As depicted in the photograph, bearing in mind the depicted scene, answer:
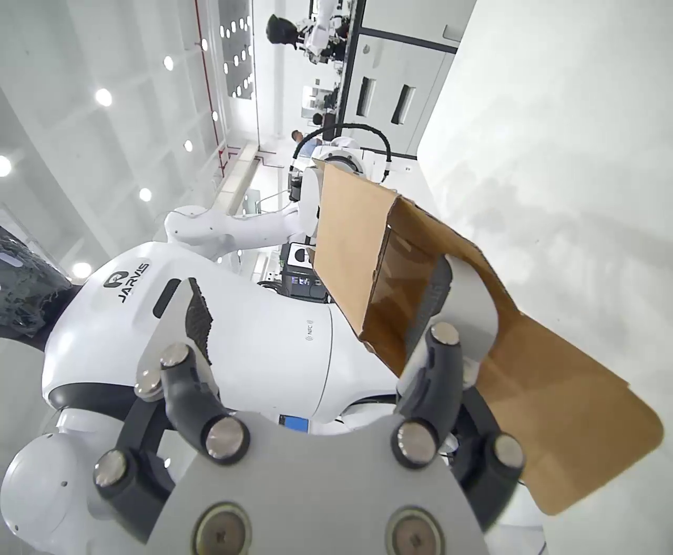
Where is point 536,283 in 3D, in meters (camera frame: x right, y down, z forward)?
(0.240, 0.019, 0.280)

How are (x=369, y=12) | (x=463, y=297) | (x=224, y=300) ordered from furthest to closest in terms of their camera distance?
(x=369, y=12), (x=224, y=300), (x=463, y=297)

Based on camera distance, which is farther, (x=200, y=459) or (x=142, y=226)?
(x=142, y=226)

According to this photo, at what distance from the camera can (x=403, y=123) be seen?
85.1 centimetres

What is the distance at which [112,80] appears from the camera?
3.233 m

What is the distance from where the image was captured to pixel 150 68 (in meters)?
3.797

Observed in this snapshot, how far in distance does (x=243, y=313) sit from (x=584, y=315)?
42.2 centimetres

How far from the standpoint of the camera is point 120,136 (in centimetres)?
347.9

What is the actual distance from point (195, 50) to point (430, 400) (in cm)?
682.3

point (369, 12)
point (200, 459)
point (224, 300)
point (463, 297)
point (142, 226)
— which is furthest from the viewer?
point (142, 226)

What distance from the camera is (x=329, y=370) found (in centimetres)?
41.5

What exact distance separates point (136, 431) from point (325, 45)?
6.574 ft

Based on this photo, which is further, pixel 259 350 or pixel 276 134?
pixel 276 134

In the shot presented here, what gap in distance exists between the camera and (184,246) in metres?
0.522

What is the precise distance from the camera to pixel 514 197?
0.331 m

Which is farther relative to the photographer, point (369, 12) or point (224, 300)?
point (369, 12)

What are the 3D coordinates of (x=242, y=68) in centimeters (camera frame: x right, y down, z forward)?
(-180.1, -420.8, 524.7)

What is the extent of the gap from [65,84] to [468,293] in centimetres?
455.3

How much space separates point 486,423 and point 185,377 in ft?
0.301

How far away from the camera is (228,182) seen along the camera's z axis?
5.649m

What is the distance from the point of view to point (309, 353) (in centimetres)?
41.6

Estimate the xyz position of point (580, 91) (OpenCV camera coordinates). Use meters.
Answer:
(0.272, -0.188, 0.243)

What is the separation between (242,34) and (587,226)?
677.0 centimetres
